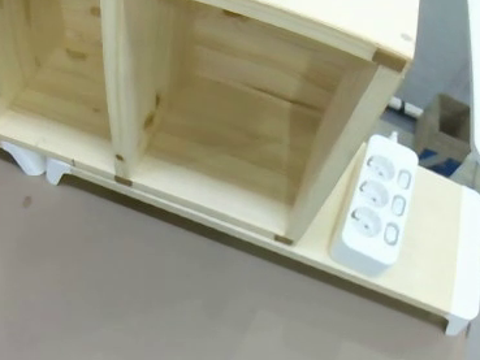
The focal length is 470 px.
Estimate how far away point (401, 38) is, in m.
0.27
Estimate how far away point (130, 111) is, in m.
0.42
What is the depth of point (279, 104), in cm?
57.7
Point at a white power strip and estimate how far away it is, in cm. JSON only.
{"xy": [368, 237], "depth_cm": 50.2}
